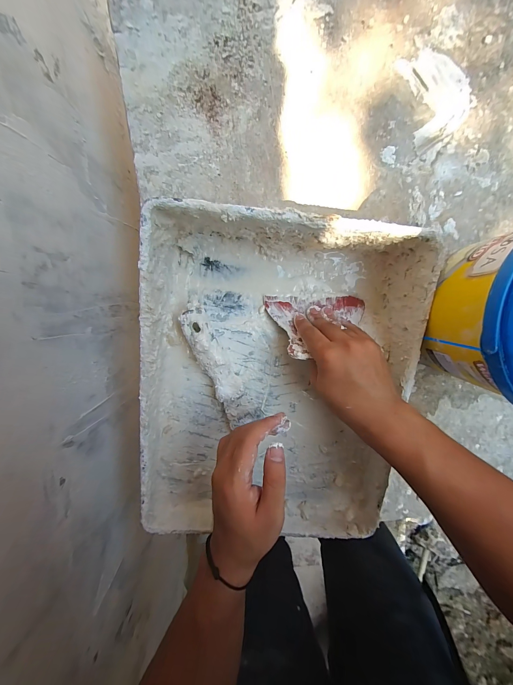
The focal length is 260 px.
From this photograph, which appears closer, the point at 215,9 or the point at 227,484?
the point at 227,484

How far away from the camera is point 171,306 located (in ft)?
0.962

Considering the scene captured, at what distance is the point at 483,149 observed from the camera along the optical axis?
0.310 meters

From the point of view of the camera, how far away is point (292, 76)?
0.293 metres

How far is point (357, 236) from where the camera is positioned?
0.258 m

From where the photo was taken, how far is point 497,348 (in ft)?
0.615

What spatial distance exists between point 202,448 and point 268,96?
41.1cm

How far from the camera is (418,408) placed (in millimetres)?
358

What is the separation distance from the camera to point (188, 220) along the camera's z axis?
254mm

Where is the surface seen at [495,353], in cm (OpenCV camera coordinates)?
(17.2, 0.8, 18.9)

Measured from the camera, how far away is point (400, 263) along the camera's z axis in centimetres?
29.5

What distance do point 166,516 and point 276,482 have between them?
0.189m

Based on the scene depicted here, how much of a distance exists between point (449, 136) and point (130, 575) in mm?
723

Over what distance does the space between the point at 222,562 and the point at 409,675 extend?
1.120 ft

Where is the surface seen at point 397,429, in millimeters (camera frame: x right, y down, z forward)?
(118, 72, 220)

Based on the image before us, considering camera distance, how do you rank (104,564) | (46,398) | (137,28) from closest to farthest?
1. (46,398)
2. (137,28)
3. (104,564)

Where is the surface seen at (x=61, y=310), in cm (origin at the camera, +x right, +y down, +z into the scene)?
(-20.2, -3.3, 27.2)

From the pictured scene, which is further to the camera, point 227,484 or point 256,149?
point 256,149

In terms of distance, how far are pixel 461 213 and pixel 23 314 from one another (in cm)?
48.0

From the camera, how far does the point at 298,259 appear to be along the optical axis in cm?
31.3

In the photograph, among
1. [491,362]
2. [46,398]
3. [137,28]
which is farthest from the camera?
[137,28]

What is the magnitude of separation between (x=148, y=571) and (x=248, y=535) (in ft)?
1.240

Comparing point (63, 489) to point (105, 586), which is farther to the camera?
point (105, 586)
